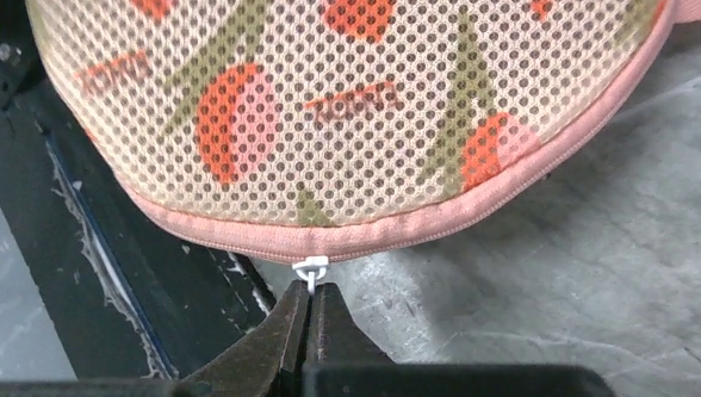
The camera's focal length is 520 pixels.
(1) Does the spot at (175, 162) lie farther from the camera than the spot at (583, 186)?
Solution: No
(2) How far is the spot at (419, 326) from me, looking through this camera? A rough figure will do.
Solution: 184 millimetres
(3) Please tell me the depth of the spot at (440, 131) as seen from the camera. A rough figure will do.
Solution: 132 millimetres
